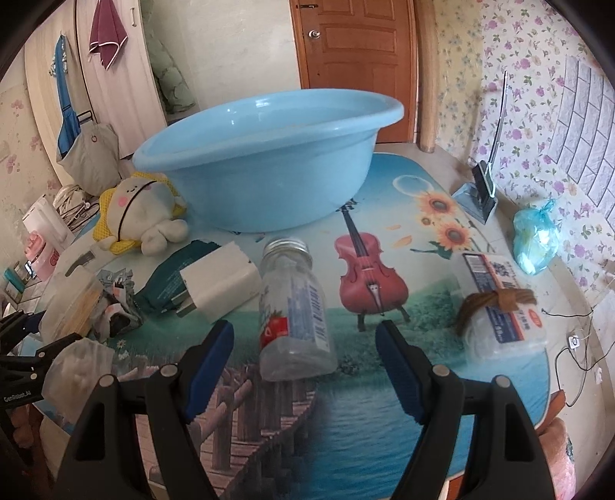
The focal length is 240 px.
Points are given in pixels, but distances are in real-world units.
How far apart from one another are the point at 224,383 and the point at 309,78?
1.674 m

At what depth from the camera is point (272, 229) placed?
188mm

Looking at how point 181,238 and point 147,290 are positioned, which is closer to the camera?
point 147,290

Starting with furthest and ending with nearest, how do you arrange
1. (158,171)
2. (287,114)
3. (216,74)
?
(216,74), (287,114), (158,171)

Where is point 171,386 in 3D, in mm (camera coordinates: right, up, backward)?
(-45, -43, -62)

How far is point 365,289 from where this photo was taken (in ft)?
0.491

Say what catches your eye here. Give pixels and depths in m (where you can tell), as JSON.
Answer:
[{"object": "knotted blue plastic bag", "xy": [536, 239]}, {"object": "silver screw cap", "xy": [286, 246]}, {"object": "white block-shaped charger plug", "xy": [221, 285], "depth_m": 0.133}, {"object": "dark green packet", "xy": [173, 277], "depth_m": 0.162}]

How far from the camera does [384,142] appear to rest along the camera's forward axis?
1641 mm

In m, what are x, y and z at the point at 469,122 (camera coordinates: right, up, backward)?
(1.053, 0.868, -1.033)

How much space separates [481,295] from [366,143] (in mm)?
127

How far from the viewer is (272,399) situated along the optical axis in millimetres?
107

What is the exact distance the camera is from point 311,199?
166mm

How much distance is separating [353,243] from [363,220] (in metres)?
0.030

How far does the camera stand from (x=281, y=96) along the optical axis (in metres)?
0.269

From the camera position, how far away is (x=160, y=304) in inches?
5.79

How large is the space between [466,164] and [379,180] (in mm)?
1498

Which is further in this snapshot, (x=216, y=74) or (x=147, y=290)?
(x=216, y=74)

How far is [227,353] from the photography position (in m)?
0.099
